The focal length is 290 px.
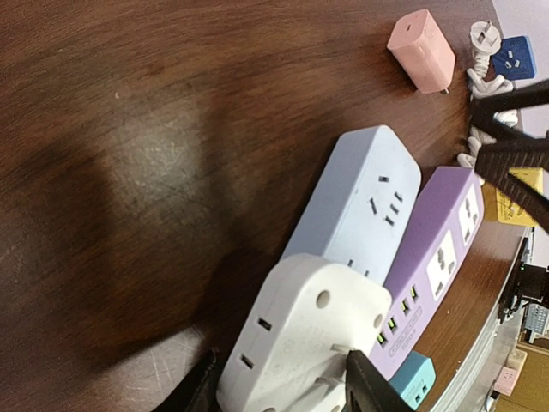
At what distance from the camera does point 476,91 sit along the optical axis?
223mm

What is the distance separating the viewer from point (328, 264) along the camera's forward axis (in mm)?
81

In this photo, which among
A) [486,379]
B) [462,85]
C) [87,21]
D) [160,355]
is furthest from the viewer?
[486,379]

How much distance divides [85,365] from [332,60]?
0.585 ft

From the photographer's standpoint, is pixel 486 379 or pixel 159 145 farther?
pixel 486 379

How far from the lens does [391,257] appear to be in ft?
0.42

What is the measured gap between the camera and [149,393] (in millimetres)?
98

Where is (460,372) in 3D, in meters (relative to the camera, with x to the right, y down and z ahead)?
(0.257, 0.226, 0.319)

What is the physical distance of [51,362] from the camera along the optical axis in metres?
0.08

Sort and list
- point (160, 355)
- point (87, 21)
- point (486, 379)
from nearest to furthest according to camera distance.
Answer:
point (87, 21) → point (160, 355) → point (486, 379)

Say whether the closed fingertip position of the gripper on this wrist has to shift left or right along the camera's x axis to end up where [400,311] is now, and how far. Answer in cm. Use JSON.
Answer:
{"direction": "right", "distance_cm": 6.0}

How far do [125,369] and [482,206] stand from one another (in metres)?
0.25

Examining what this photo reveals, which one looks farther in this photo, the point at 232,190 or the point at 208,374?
the point at 232,190

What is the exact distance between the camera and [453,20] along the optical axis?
219mm

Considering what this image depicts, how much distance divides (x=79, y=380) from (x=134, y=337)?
3.2 centimetres

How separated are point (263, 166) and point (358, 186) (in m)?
0.04

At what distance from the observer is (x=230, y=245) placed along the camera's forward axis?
114 mm

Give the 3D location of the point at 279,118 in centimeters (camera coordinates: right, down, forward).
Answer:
(-0.1, -4.1, 12.0)

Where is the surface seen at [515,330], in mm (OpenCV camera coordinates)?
(678, 334, 601)

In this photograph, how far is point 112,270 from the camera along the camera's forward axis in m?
0.09

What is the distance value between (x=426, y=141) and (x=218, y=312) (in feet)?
0.58

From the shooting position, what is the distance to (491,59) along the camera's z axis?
290 mm

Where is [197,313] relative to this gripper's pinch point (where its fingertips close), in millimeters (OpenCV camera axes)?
(-35, -13, 15)

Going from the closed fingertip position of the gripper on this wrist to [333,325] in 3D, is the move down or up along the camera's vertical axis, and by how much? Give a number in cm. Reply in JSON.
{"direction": "up", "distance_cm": 1.8}

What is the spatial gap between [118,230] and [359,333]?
0.304ft

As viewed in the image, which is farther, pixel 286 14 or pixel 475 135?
pixel 475 135

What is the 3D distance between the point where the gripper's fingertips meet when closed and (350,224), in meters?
0.06
